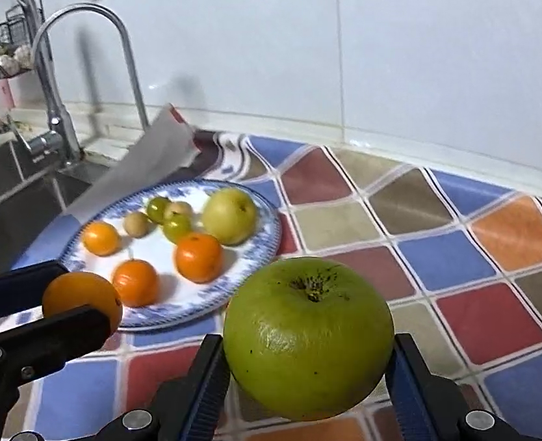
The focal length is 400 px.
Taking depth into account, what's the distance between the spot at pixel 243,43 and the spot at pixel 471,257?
13.4in.

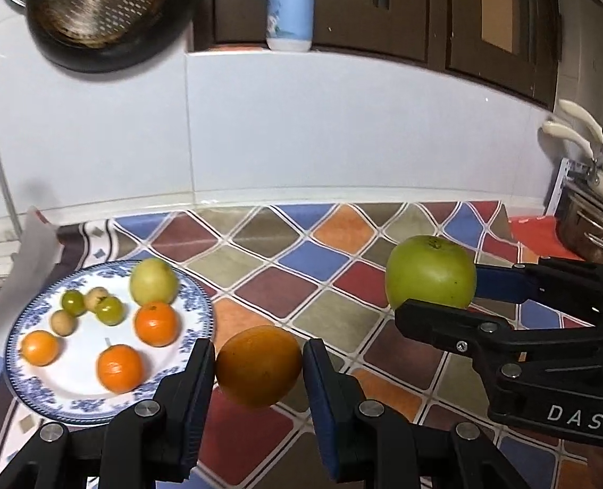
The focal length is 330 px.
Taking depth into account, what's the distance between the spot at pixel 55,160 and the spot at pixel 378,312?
17.7in.

